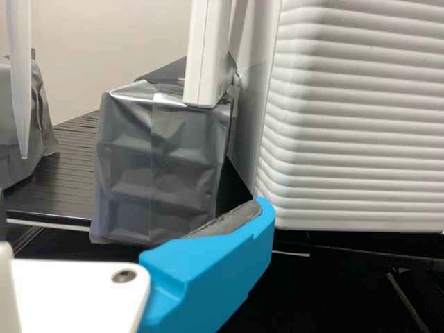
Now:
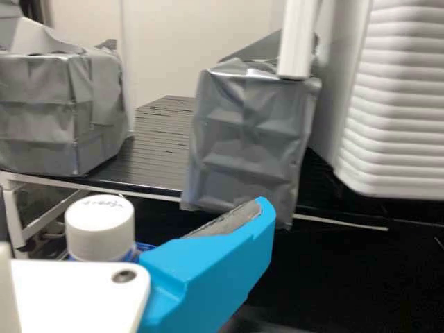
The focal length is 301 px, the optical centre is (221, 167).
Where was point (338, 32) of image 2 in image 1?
[255, 58]
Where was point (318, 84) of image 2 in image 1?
[228, 113]
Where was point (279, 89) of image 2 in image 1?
[188, 116]
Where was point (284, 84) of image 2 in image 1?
[193, 111]
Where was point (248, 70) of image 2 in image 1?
[155, 94]
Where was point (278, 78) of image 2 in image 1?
[185, 105]
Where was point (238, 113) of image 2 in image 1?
[146, 140]
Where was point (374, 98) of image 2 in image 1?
[279, 131]
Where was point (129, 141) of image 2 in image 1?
[51, 160]
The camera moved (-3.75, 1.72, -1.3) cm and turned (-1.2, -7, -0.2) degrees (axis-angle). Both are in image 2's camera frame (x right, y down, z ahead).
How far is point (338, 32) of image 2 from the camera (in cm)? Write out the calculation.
In image 1: (255, 58)
Lens distortion: small
Corrected for the turn = (255, 58) rotated by (1.2, 7, 0.2) degrees = (294, 49)
Parallax in x = 294 − 338 = -44 px
Pixels from centre = 294 − 221 = 73 px
Depth = (focal length × move right − pixels from centre × move ahead) / parallax = (301 × (-3.75) − 73 × (-1.3)) / (-44) = (-1128.75 − (-94.9)) / (-44) = -1033.85 / (-44) = 23.5 cm
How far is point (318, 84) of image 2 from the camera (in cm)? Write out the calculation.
In image 1: (228, 113)
Lens distortion: small
Corrected for the turn = (228, 113) rotated by (1.2, 7, 0.2) degrees = (265, 106)
Parallax in x = 265 − 318 = -53 px
Pixels from centre = 265 − 221 = 44 px
Depth = (focal length × move right − pixels from centre × move ahead) / parallax = (301 × (-3.75) − 44 × (-1.3)) / (-53) = (-1128.75 − (-57.2)) / (-53) = -1071.55 / (-53) = 20.2 cm
